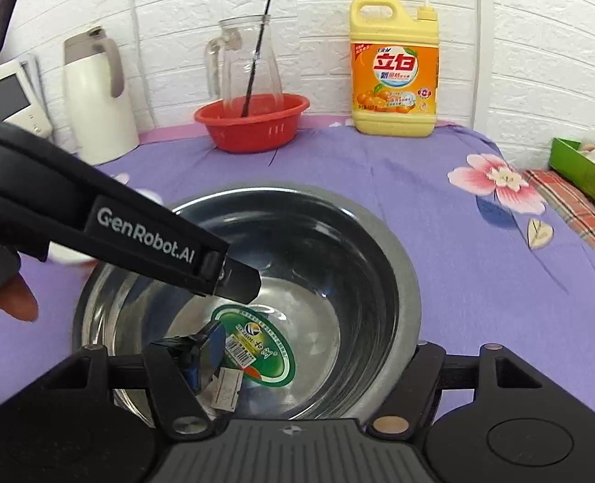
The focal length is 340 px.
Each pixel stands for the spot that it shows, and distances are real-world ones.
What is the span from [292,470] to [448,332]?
19.8 cm

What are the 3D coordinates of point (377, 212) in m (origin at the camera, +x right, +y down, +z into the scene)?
(0.081, -0.029, 0.339)

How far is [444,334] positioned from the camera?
21.2 centimetres

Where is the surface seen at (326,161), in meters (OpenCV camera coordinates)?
(0.040, -0.108, 0.453)

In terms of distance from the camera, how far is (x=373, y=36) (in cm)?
44.3

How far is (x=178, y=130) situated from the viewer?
2.054 feet

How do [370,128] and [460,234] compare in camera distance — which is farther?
[370,128]

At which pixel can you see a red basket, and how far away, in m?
(252, 120), 0.443 m

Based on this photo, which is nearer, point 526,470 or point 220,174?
point 526,470

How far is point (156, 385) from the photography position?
67 millimetres

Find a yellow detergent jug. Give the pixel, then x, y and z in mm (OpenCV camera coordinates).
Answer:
[395, 67], at (150, -266, 462)

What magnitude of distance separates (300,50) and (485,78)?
36.5cm

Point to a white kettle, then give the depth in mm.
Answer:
(99, 95), 492 mm

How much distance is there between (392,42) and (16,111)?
0.757 metres

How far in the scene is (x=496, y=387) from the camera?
0.063m

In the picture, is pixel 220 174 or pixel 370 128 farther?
pixel 370 128

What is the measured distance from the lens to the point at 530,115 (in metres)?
0.574

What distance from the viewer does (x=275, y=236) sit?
0.156 metres

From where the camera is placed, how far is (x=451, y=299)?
0.777 feet

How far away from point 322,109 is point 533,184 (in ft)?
1.482

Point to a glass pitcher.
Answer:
[248,67]
